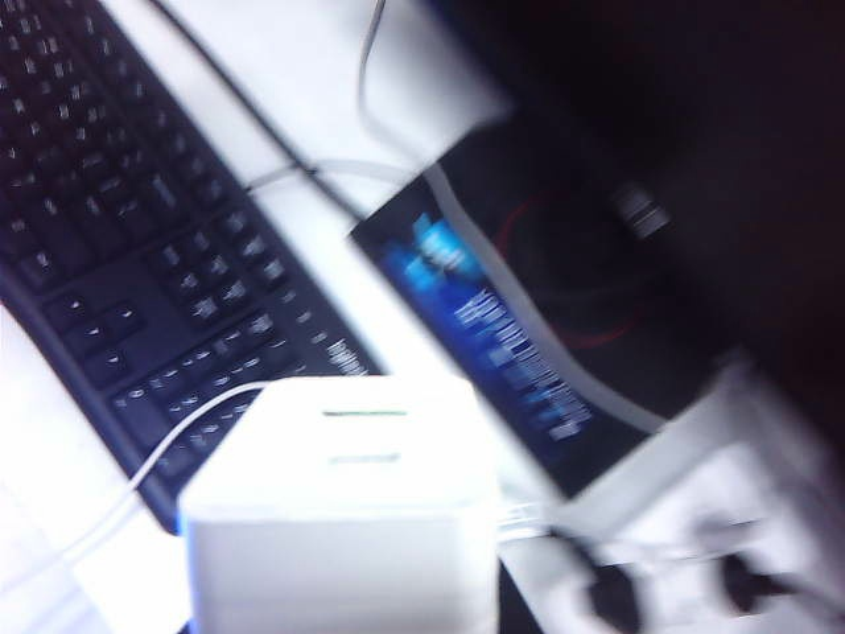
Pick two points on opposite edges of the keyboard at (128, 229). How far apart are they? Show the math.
Real span ≈ 14.7 cm
Edges: (14, 314), (220, 162)
Span in pixels = √((220 - 14)² + (314 - 162)²) = 256 px
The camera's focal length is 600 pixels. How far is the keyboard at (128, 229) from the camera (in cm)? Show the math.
Distance from the camera = focal length · real span / span in pixels = 600 · 14.7 / 256 = 34.5 cm
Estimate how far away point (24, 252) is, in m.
0.33
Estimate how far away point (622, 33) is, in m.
0.27
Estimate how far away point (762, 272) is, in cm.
28.4
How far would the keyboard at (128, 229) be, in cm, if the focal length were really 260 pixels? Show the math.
Distance from the camera = focal length · real span / span in pixels = 260 · 14.7 / 256 = 14.9 cm
